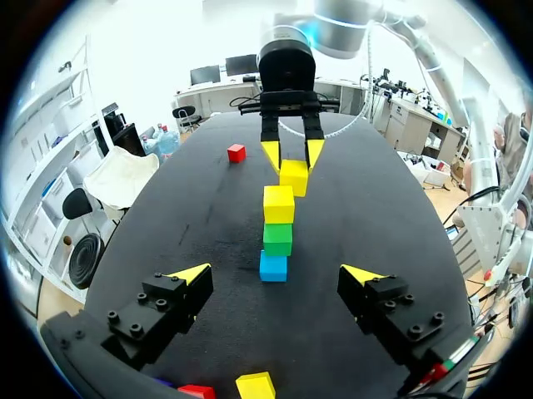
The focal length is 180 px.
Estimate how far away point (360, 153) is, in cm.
42.1
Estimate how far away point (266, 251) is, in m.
0.191
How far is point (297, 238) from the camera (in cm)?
24.9
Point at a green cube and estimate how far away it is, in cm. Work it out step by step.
Location: (276, 236)
Endpoints: (263, 239), (291, 239)
Apparent size = 291 − 263 = 28 px
Actual size ≈ 3.0 cm
Distance from the camera = focal length × actual size / apparent size = 180 × 3.0 / 28 = 19.3 cm
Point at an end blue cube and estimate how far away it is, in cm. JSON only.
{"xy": [272, 266], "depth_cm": 18.8}
